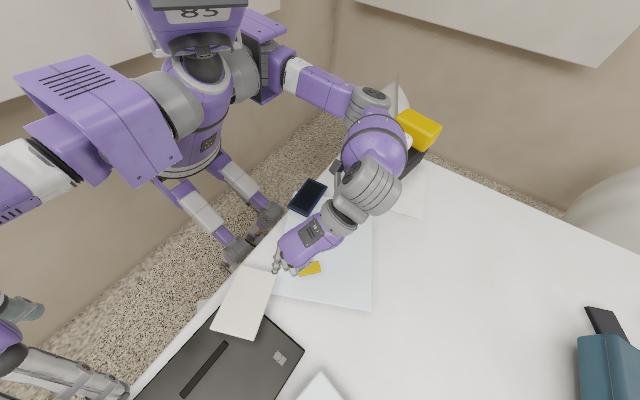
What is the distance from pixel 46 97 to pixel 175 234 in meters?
1.252

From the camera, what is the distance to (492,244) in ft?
2.131

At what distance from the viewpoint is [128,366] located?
1009 mm

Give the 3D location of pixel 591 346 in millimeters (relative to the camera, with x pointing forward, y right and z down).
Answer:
(467, 551, 297)

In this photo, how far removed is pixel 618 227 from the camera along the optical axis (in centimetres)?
96.5

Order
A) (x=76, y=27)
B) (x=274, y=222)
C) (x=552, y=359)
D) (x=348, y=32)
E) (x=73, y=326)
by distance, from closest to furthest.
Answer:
(x=552, y=359) < (x=76, y=27) < (x=274, y=222) < (x=73, y=326) < (x=348, y=32)

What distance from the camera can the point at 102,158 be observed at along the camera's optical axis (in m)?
0.368

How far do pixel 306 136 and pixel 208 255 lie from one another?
4.094 ft

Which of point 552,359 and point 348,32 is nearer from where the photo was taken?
point 552,359

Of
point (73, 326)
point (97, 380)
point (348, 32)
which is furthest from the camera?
point (348, 32)

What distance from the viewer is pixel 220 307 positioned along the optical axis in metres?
0.469

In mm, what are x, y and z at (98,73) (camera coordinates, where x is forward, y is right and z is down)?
(343, -331, -189)

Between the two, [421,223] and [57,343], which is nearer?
[421,223]

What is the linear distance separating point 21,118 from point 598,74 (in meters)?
2.453

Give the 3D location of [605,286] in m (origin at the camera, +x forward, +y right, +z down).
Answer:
(0.603, 0.749, 0.227)

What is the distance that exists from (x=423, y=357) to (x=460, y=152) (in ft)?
6.069

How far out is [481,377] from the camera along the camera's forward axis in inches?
18.20

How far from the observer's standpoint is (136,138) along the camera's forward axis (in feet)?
1.159

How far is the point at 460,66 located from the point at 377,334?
5.761 ft

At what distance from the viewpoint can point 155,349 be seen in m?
1.053

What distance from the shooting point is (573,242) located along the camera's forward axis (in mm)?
678

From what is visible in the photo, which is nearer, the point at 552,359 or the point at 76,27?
the point at 552,359

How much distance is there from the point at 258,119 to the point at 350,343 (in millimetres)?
1442
